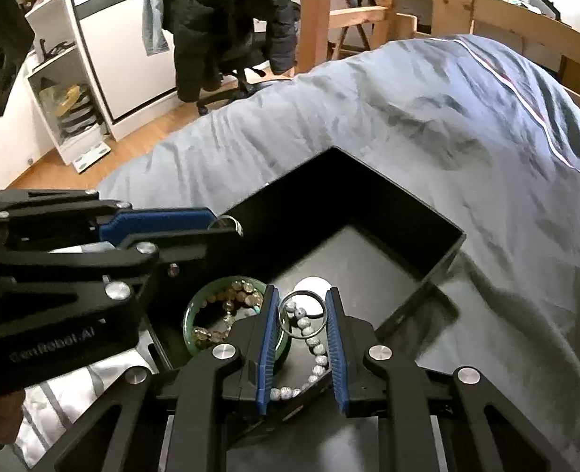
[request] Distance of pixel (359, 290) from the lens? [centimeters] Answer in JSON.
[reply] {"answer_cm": 20.9}
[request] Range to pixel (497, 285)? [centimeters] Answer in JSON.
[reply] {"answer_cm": 16.4}
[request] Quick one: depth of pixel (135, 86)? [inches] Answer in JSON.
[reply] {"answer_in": 60.6}
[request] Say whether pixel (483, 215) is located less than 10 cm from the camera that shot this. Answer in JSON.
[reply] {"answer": false}
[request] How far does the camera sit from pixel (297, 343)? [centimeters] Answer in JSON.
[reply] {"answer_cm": 18.9}
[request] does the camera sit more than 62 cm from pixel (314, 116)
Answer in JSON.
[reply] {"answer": false}
